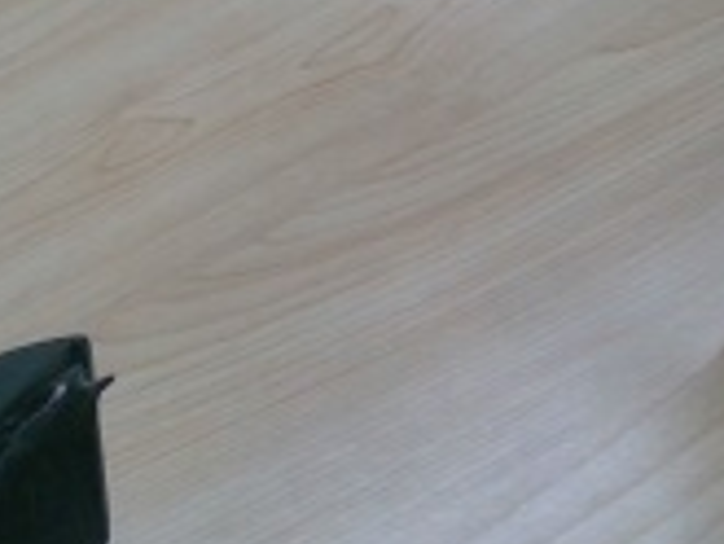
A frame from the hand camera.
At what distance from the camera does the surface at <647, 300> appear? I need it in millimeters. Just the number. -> 247
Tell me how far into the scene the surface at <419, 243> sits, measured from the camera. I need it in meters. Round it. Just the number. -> 0.26
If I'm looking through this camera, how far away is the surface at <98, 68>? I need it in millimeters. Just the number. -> 308
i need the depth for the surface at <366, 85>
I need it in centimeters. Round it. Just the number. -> 29
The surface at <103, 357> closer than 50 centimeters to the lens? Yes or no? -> Yes
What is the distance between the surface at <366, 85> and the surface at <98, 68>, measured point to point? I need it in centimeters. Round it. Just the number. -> 9
